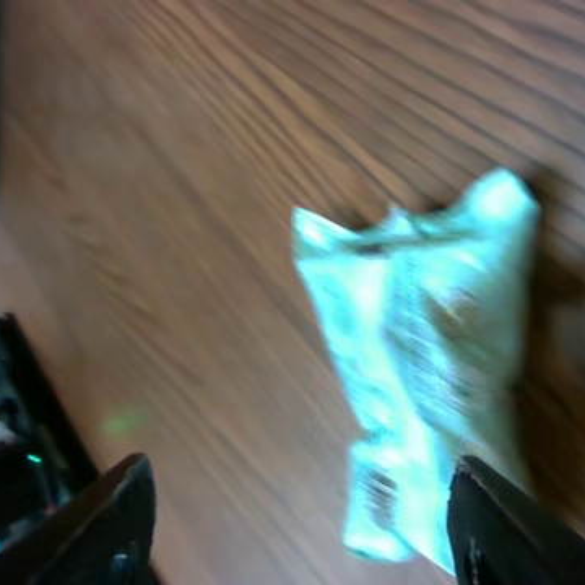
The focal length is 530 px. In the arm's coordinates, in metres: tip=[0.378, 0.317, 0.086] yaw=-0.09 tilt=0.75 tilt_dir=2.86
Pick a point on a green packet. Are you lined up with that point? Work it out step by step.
Green packet: at (413, 281)
Going straight down, the gripper lands at: (453, 376)
Gap right in the image ≈ -0.013 m
Gap up in the image ≈ 0.023 m
Image right, in the arm's axes = (cos(yaw), sin(yaw)) = (cos(-0.09), sin(-0.09)) = (0.996, -0.090)
Image up, in the arm's axes = (-sin(yaw), cos(yaw)) = (0.090, 0.996)
Move = gap right × image right + gap up × image up = -0.013 × (0.996, -0.090) + 0.023 × (0.090, 0.996) = (-0.011, 0.024) m
Goal = tip + move = (0.378, 0.317) + (-0.011, 0.024) = (0.367, 0.341) m
Distance to move = √((-0.011)² + 0.024²) = 0.026 m
Lined up (within 0.02 m)? 0.026 ≥ 0.02, so no
